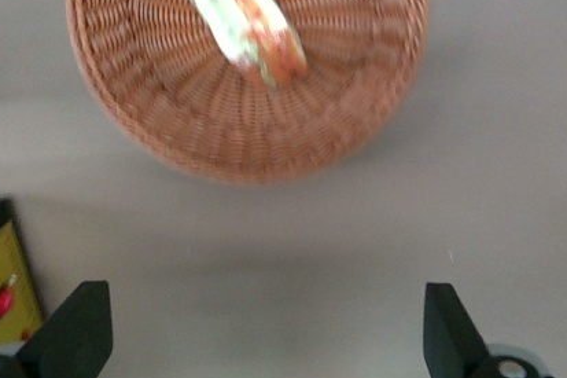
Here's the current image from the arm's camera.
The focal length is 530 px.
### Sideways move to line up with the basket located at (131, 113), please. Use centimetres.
Left: 14.3 centimetres.

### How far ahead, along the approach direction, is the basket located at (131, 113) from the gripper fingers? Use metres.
Approx. 0.305 metres.

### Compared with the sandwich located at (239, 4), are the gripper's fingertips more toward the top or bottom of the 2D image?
Bottom.

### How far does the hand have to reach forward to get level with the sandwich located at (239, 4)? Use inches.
Approx. 9.3 inches.

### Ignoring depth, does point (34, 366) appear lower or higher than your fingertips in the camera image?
Lower.

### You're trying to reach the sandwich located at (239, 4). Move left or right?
Left.

